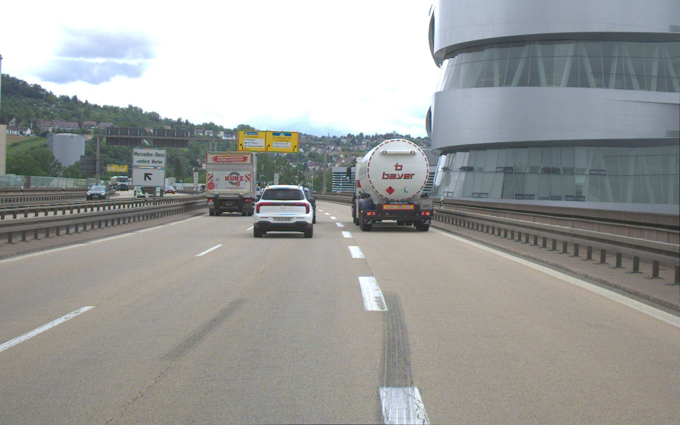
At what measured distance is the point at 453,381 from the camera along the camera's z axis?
32.4ft

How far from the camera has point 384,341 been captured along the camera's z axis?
12.5m

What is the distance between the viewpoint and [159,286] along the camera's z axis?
61.1ft

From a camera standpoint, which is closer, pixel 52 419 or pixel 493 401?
pixel 52 419

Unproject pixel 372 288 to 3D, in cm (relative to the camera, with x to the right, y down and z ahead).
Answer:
(54, 125, 1907)

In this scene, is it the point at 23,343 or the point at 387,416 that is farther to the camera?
the point at 23,343

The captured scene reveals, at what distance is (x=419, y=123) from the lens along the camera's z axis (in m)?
43.2

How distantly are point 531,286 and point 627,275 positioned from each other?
2449 mm

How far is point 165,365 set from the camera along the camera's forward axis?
34.9 ft

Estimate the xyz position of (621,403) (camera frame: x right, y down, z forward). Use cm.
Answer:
(209, 143, 891)

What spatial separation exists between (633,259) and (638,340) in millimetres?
10259

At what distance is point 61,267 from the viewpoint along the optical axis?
23.3m

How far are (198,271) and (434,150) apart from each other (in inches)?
855

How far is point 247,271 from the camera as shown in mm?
22646

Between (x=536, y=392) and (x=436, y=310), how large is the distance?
6.22 m

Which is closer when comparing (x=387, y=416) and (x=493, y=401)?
(x=387, y=416)

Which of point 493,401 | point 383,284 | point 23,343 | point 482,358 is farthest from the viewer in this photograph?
point 383,284

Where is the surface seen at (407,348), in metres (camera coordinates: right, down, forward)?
(0.69, 1.37, 11.94)

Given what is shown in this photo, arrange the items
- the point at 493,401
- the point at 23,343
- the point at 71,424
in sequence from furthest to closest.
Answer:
the point at 23,343, the point at 493,401, the point at 71,424

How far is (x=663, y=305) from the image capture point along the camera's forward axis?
16.6 m

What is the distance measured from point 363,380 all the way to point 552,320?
515cm

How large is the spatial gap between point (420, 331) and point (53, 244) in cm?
1842

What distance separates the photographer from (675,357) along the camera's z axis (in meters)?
11.4
